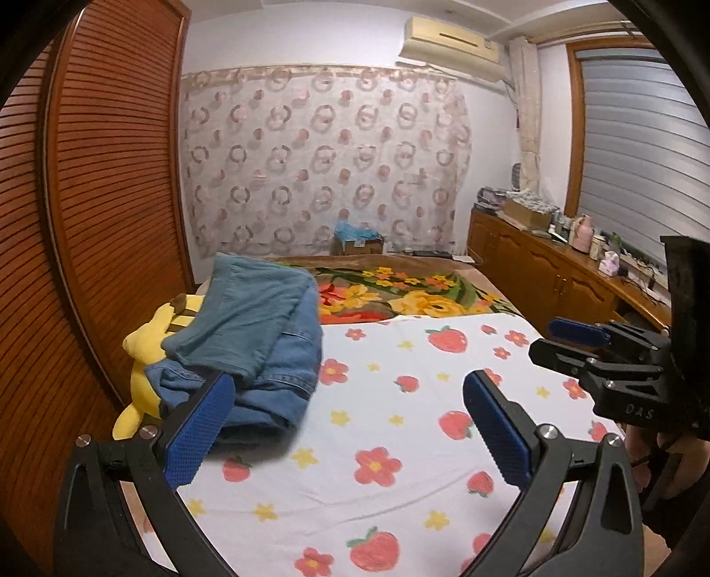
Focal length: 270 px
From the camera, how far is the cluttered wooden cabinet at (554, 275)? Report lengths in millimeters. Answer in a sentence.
The camera sees the cluttered wooden cabinet at (554, 275) at a depth of 1282 mm.
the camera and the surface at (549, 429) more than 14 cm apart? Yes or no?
No
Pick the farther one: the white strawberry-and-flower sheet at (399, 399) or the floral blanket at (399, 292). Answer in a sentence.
Comparing the white strawberry-and-flower sheet at (399, 399) with the floral blanket at (399, 292), the object at greater depth is the floral blanket.
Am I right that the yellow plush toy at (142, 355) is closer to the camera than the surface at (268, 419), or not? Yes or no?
No
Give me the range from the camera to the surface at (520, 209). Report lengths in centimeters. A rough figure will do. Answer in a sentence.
The z-distance from the camera to the surface at (520, 209) is 157 cm.
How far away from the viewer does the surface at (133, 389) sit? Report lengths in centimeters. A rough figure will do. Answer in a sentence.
The camera is separated from the surface at (133, 389) by 45 cm.
